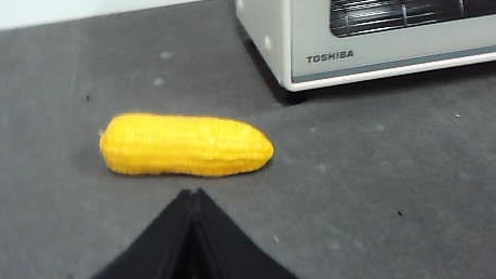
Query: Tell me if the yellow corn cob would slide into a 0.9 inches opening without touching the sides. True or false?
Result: false
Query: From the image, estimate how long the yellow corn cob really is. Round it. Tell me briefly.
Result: It measures roughly 5 inches.
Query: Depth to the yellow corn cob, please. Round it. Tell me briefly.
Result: Close to 15 inches.
